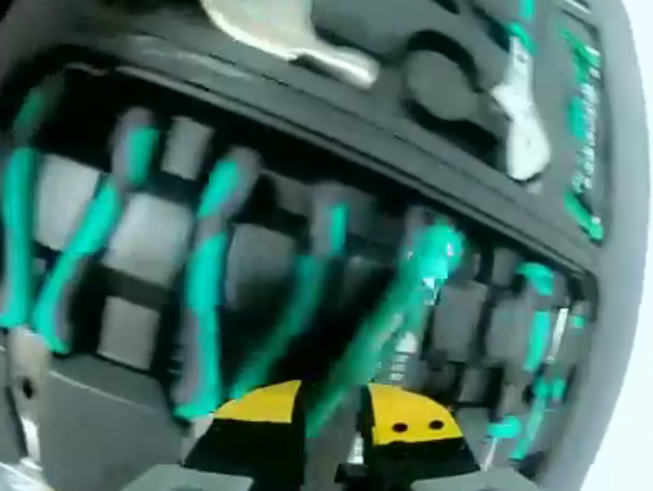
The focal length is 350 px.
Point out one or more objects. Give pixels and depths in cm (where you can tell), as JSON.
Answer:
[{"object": "hammer", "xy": [266, 10], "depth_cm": 12.0}, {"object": "teal-handled screwdriver", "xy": [383, 317]}, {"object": "adjustable wrench", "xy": [519, 118], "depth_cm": 16.8}, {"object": "open black toolbox", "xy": [590, 375], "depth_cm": 22.2}]

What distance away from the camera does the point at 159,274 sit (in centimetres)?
11.0

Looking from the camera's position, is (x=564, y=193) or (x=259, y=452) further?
(x=564, y=193)

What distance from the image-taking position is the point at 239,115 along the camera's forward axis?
11.8cm

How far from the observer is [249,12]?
118 millimetres

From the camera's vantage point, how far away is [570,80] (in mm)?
198

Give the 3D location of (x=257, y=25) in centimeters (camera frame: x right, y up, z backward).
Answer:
(-2.8, 8.7, -11.9)

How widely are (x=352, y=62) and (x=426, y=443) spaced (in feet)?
0.456

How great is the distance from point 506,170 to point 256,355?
149 mm

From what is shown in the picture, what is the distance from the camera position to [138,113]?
0.351ft

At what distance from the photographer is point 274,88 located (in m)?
0.120

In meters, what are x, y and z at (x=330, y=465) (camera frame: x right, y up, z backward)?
(0.001, -0.095, -0.131)

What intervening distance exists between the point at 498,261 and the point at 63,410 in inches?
8.17

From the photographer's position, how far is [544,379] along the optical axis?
0.181m

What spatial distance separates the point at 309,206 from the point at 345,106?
41 millimetres

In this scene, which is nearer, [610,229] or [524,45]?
[524,45]

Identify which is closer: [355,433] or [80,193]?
[80,193]

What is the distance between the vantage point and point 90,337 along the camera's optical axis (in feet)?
0.342
